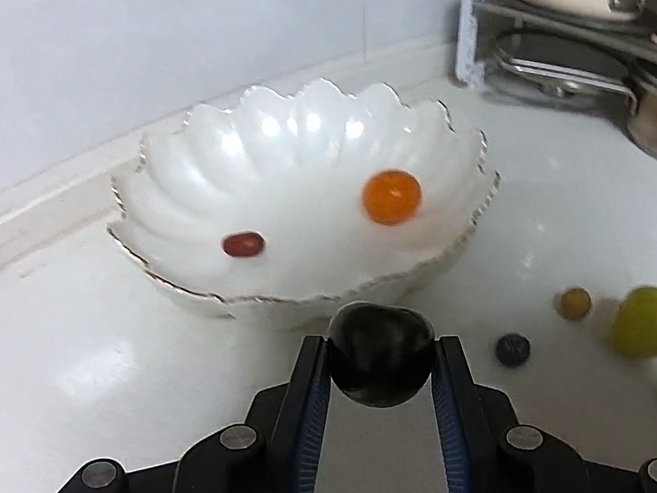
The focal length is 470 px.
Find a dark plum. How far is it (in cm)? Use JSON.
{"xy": [381, 354], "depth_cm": 11.0}
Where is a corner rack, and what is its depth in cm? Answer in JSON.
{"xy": [630, 47], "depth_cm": 41.7}
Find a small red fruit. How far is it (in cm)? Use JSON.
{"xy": [243, 245], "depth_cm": 33.5}
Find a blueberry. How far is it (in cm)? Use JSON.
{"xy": [513, 349], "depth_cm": 27.3}
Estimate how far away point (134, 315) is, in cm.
30.5
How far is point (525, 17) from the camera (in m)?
0.479
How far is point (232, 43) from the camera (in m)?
0.423
